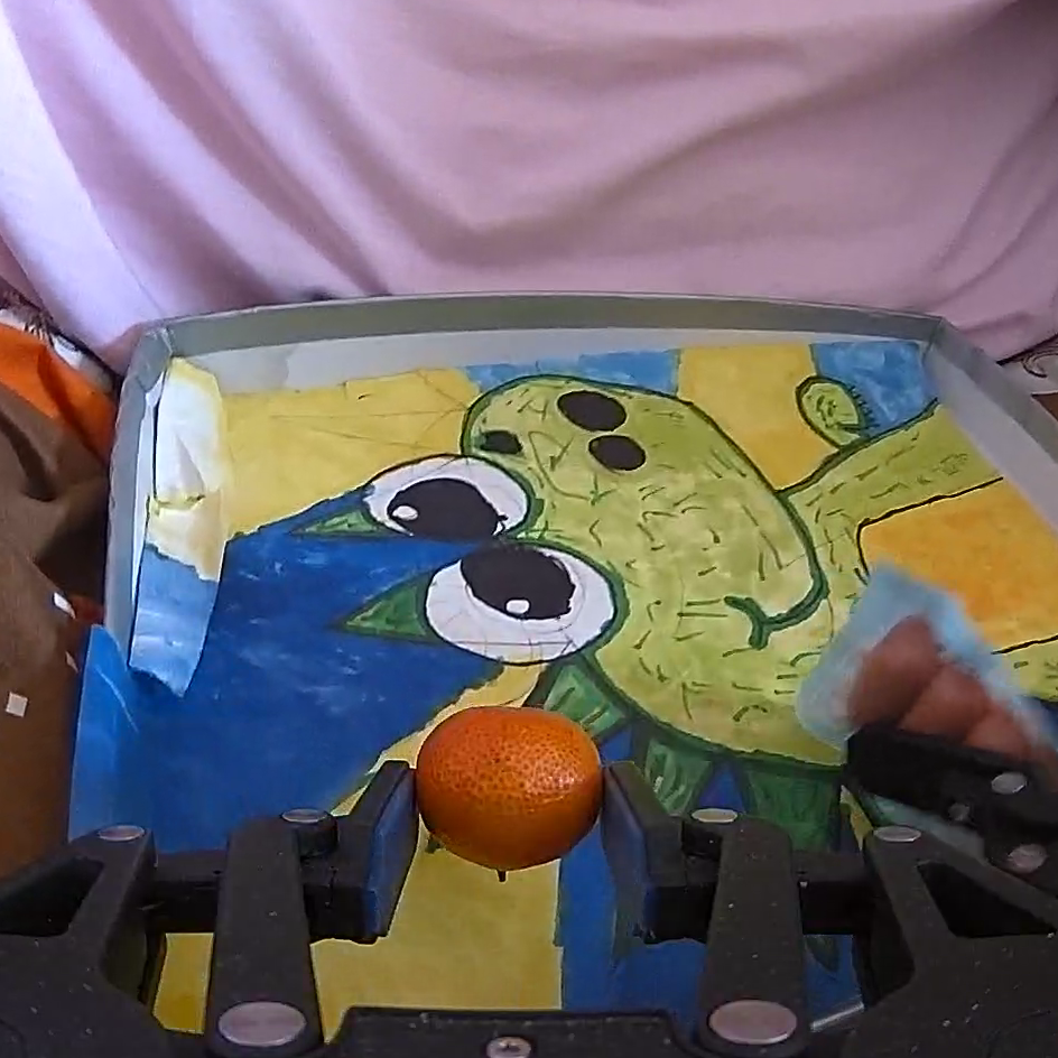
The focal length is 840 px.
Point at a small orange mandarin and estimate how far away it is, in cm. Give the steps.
Location: (509, 781)
Endpoints: (508, 707), (508, 870)
Apparent span = 870 − 707 = 163 px
Physical span ≈ 2.9 cm
Distance = focal length × physical span ÷ apparent span = 840 × 2.9 ÷ 163 = 14.9 cm
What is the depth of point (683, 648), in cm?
23.6
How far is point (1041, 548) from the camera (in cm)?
29.0
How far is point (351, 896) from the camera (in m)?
0.101
